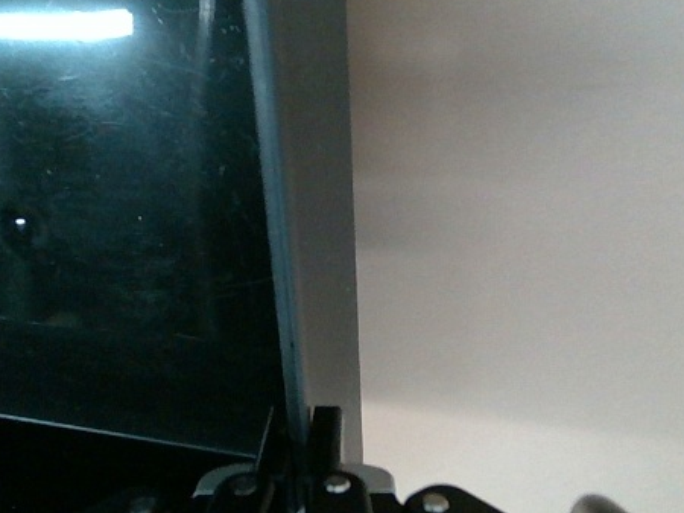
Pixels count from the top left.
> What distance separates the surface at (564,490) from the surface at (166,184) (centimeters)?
29.6cm
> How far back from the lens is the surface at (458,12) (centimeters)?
It's about 24.0cm away.
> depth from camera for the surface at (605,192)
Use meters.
Somewhere near 0.264m.
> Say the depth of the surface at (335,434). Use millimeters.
I'd say 146mm.
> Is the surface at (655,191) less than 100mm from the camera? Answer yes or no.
No
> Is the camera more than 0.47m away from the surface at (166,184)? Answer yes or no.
No
